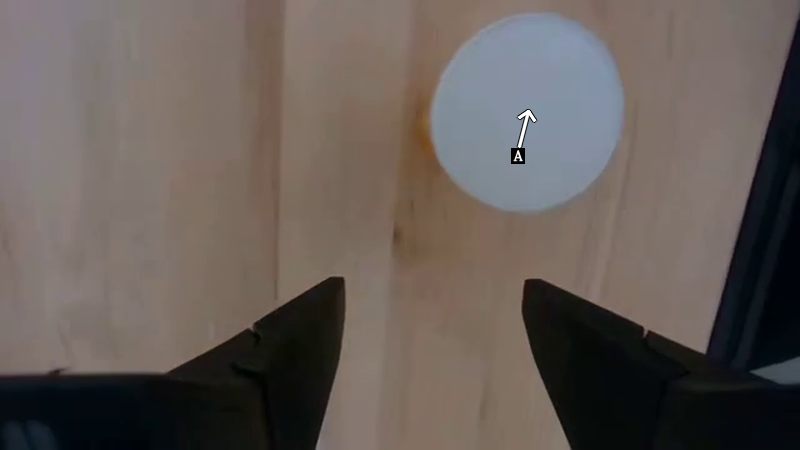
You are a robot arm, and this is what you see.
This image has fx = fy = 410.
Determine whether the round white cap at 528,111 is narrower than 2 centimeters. No.
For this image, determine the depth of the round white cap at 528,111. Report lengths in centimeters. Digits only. 9.6
